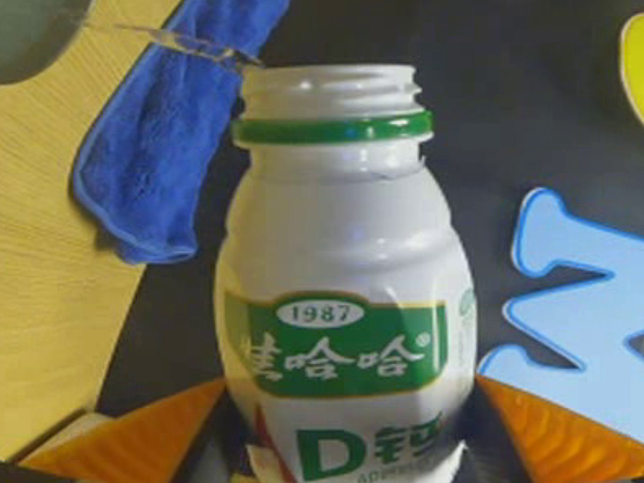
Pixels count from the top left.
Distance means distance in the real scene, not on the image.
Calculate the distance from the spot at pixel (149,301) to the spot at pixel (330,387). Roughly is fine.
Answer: ~41 cm
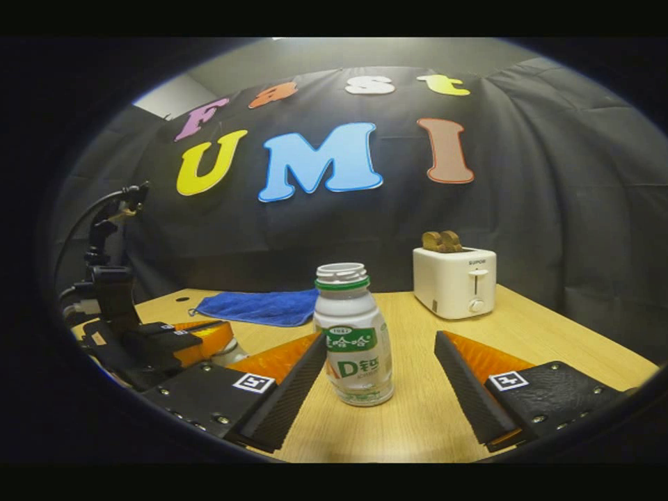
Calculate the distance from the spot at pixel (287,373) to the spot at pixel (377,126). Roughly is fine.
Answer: ~67 cm
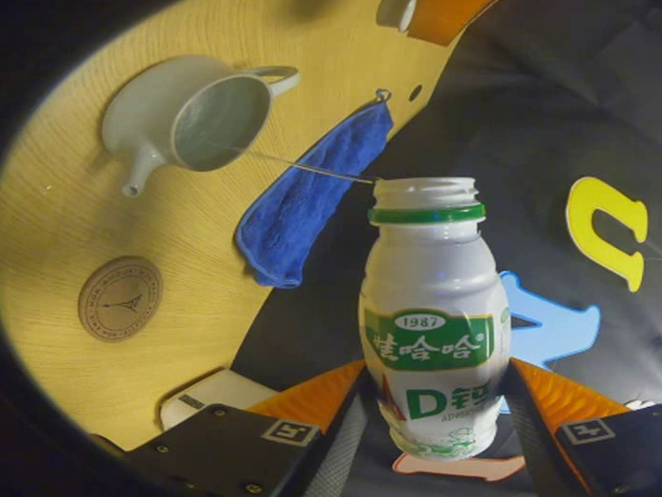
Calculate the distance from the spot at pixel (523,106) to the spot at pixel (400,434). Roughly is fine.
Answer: ~82 cm
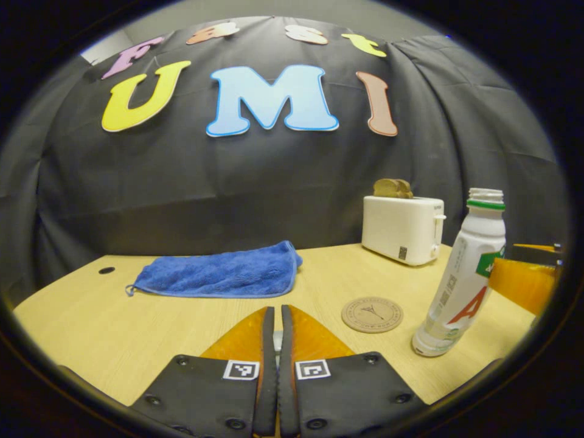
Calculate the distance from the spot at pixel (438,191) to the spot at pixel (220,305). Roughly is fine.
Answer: ~85 cm
